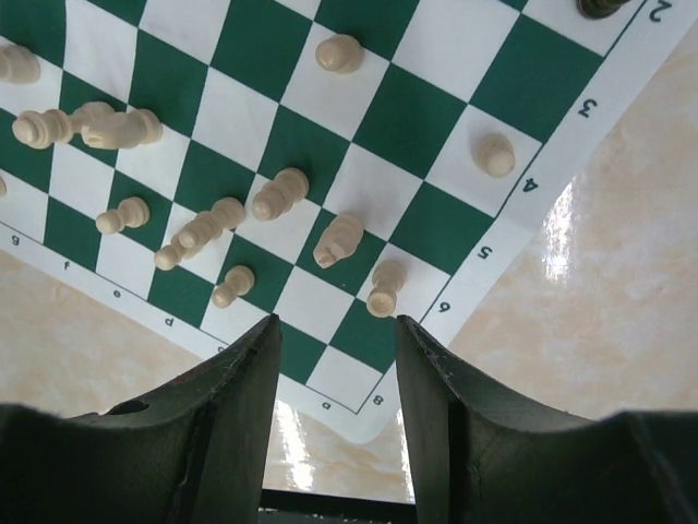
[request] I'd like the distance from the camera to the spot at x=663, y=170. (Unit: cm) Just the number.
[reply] 18
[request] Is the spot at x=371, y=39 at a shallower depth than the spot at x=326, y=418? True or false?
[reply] true
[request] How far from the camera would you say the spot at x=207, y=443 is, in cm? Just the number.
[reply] 7
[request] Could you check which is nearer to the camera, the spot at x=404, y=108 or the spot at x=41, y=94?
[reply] spot at x=404, y=108
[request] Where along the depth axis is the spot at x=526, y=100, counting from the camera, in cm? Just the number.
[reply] 18
